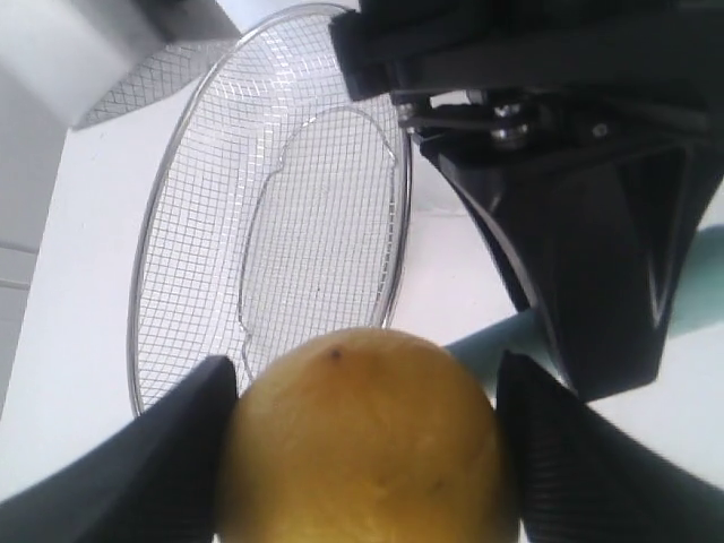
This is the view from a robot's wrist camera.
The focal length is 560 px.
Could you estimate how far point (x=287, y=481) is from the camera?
86 millimeters
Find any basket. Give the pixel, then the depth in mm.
(x=273, y=226), 412 millimeters
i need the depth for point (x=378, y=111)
374 millimeters
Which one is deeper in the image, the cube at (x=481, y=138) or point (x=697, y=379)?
No cube in view, so I can't say.
